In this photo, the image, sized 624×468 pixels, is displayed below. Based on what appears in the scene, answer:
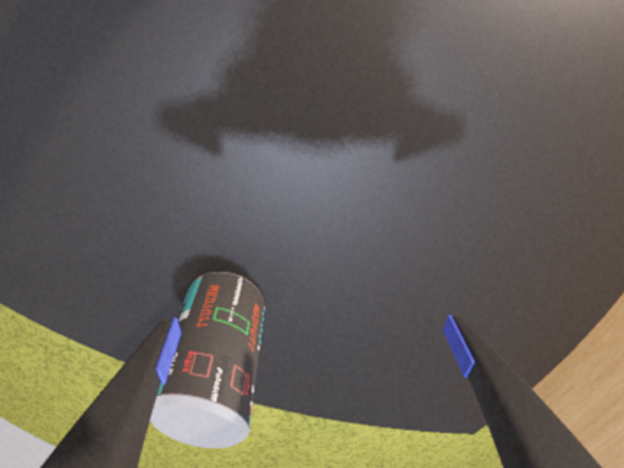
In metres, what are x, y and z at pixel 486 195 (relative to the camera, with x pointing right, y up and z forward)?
(0.132, 0.030, 0.233)

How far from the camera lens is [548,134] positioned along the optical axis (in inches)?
8.15

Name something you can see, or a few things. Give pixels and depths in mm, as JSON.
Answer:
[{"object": "can", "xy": [212, 363], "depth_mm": 182}]

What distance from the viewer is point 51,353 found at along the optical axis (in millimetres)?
1709

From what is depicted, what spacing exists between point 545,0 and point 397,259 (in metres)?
0.231

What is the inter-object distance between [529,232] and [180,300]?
309 mm

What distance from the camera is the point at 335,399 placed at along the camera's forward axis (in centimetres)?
36.0

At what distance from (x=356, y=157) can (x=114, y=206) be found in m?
0.184

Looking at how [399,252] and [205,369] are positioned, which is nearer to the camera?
[205,369]

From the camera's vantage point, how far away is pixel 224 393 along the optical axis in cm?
17.0

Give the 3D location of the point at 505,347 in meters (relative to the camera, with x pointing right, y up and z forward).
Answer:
(0.221, -0.127, 0.328)

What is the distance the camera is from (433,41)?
0.585 ft

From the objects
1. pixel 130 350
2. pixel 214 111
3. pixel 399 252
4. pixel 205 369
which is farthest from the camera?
pixel 130 350

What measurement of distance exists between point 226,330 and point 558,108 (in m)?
0.288

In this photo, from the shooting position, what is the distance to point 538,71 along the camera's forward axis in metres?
0.184

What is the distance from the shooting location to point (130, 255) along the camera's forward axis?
9.93 inches

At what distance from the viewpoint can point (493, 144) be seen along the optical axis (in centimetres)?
21.3
